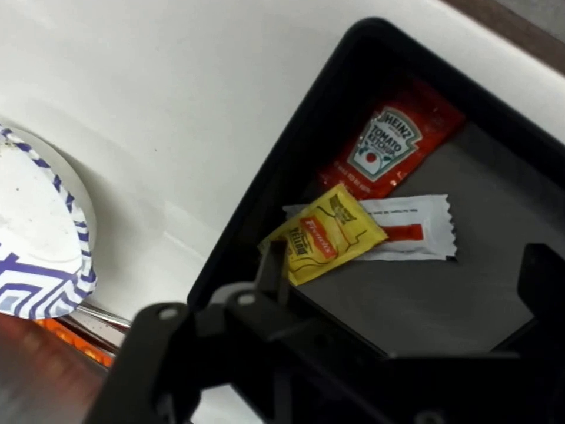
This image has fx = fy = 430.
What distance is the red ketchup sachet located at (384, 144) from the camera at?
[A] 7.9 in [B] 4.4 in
A
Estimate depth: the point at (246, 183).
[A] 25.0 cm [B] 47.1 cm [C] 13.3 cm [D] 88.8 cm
A
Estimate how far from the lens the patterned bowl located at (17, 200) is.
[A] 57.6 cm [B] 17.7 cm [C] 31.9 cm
C
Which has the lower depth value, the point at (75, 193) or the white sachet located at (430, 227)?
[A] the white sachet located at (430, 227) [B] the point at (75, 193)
A
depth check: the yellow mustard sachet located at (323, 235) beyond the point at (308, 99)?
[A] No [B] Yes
B
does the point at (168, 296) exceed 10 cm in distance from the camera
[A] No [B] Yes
B
